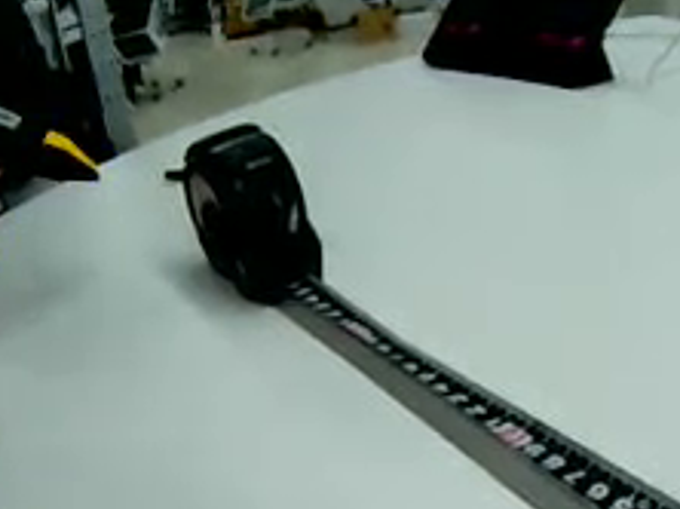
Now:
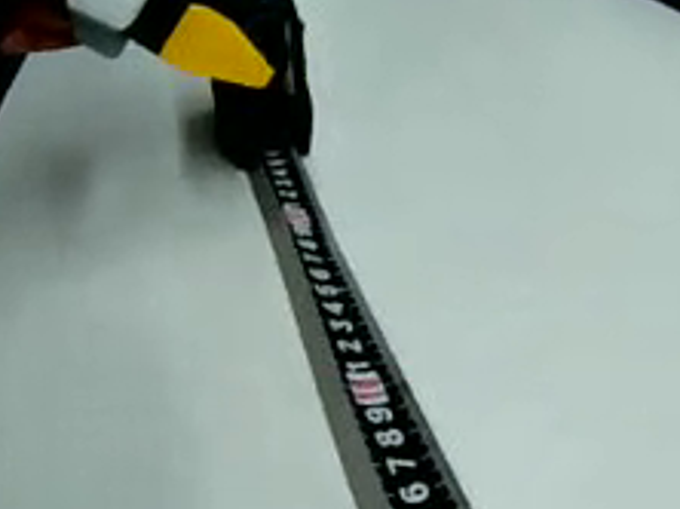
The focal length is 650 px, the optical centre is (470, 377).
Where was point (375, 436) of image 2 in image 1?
[543, 465]
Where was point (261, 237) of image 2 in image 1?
[327, 355]
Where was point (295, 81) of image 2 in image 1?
[298, 219]
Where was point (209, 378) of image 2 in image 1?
[360, 476]
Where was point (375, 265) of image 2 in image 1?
[445, 349]
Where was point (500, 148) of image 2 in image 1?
[482, 235]
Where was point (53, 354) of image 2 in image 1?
[181, 505]
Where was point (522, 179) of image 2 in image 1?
[515, 254]
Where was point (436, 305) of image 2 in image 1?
[514, 364]
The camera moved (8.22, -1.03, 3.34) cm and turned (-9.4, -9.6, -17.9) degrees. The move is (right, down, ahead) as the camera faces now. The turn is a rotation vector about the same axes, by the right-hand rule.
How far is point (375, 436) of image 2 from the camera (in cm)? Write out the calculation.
In image 1: (543, 465)
Lens distortion: small
Without the rotation = (543, 465) rotated by (9.4, 9.6, 17.9) degrees = (638, 396)
Parallax in x = 638 - 375 = 263 px
Pixels from centre = 638 - 470 = 168 px
Depth = (focal length × move right - pixels from centre × move ahead) / parallax = (650 × 8.22 - 168 × 3.34) / 263 = (5343 - 561.12) / 263 = 4781.88 / 263 = 18.2 cm
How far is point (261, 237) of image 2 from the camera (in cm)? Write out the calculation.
In image 1: (327, 355)
Lens distortion: too large to triangulate
Depth by eye ≈ 25.1 cm
